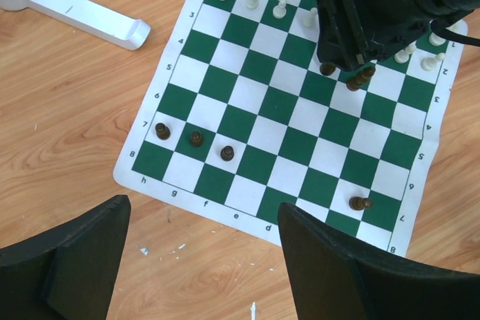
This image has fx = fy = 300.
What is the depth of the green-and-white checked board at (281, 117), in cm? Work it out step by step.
Real span ≈ 33.6 cm
Opposite edges: (153, 79), (430, 163)
Apparent span = √((430 - 153)² + (163 - 79)²) = 289 px
Depth = focal length · real span / apparent span = 300 · 33.6 / 289 = 34.9 cm
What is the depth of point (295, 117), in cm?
34.7
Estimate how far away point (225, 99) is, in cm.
35.0
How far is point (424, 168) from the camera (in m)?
0.34
